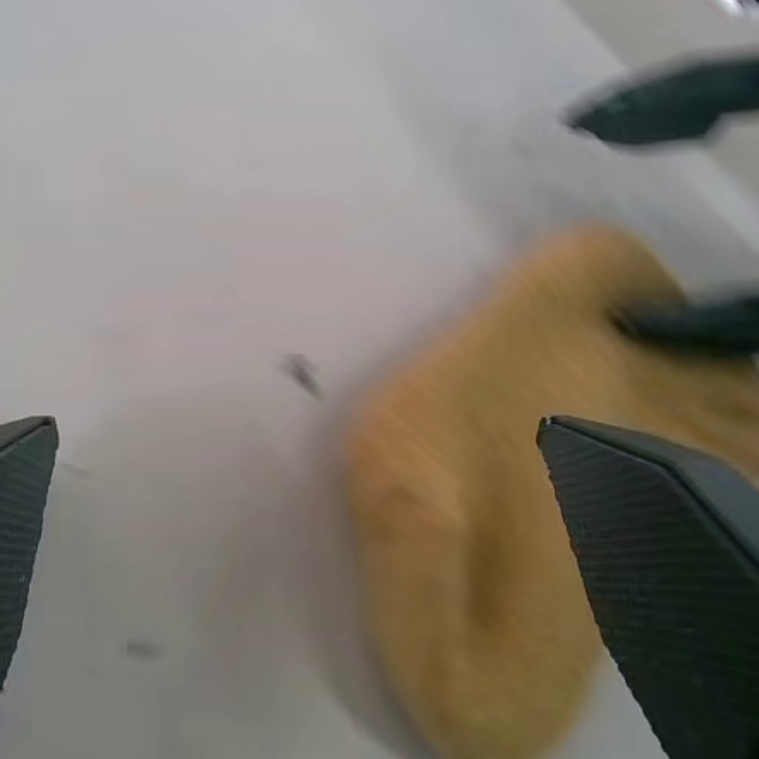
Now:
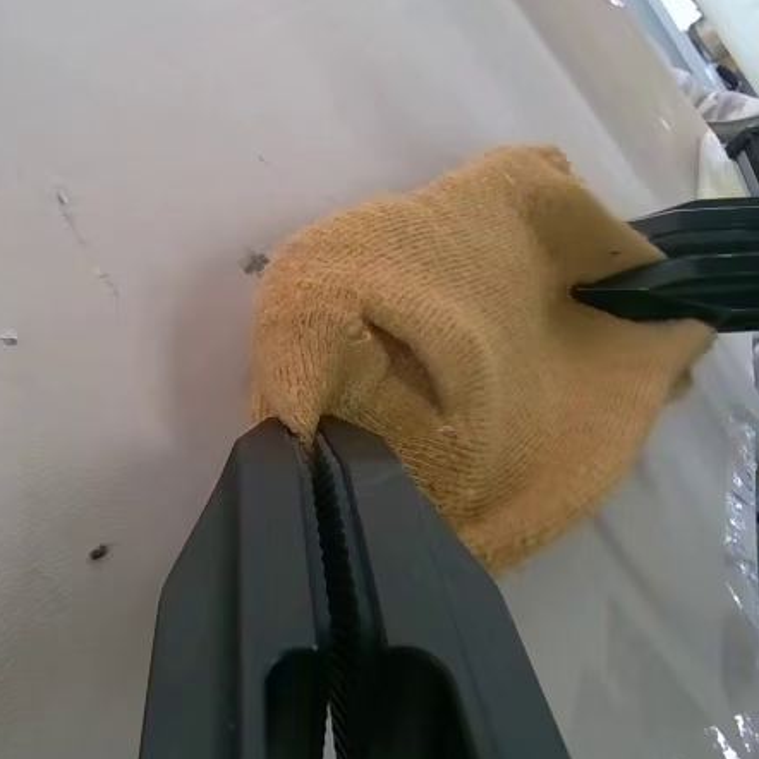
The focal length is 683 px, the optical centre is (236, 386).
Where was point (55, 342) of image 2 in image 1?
[116, 459]
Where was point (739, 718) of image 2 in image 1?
out of view
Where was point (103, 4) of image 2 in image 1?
[163, 147]
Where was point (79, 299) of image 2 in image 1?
[137, 419]
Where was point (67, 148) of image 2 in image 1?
[129, 285]
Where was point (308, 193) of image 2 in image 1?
[353, 292]
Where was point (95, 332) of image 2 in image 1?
[150, 447]
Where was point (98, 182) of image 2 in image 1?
[155, 312]
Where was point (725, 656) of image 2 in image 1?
out of view
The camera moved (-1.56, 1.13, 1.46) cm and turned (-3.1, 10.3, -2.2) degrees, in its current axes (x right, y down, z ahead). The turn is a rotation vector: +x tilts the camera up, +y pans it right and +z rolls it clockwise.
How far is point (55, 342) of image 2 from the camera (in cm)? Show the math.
Same point in image 1: (116, 459)
Lens distortion: small
Corrected for the turn = (116, 459) rotated by (3.1, -10.3, 2.2) degrees = (-18, 417)
Parallax in y = 417 - 342 = 75 px
Pixels from centre = 417 - 386 = 31 px
Depth = (focal length * move down - pixels from centre * move ahead) / parallax = (683 * 1.13 - 31 * 1.46) / 75 = (771.79 - 45.26) / 75 = 726.53 / 75 = 9.7 cm
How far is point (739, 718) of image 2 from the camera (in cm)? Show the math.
Same point in image 1: out of view, so can't triangulate
Depth by eye ~ 16.6 cm
